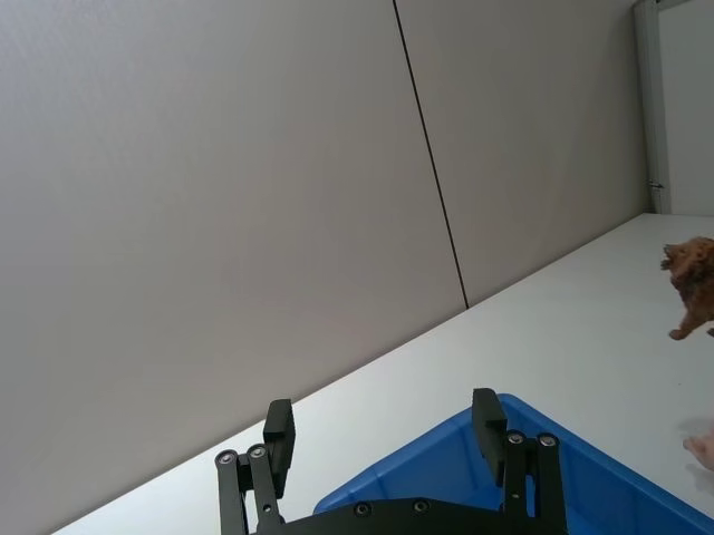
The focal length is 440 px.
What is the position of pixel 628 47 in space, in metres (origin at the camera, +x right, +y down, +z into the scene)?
(0.452, -0.358, 0.729)

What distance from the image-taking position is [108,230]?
0.440 m

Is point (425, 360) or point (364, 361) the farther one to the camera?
point (364, 361)

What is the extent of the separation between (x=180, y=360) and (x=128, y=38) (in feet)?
1.098

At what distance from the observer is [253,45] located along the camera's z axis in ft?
1.560

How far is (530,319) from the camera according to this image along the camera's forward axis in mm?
580

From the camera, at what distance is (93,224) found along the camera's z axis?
1.419 feet

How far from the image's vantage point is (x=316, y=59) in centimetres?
50.8

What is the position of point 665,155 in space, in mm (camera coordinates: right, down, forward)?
(527, -181, 748)

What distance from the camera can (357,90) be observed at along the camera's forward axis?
21.11 inches

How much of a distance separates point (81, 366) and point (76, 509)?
0.157m

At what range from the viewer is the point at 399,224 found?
591 millimetres

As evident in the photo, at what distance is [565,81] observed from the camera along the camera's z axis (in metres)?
0.681

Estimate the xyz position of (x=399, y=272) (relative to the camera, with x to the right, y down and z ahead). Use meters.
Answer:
(0.056, 0.016, 0.602)

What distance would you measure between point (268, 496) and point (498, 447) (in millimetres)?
79

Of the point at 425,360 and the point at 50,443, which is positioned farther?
the point at 425,360

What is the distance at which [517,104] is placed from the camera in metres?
0.648

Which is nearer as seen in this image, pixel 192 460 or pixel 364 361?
pixel 192 460

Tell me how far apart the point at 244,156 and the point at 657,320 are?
50.7cm

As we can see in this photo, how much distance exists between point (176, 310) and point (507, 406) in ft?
1.141

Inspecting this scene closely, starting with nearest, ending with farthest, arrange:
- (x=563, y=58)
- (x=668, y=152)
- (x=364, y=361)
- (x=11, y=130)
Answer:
(x=11, y=130) < (x=364, y=361) < (x=563, y=58) < (x=668, y=152)

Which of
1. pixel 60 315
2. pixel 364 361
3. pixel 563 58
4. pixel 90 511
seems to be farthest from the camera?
pixel 563 58

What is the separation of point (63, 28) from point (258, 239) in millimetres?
267
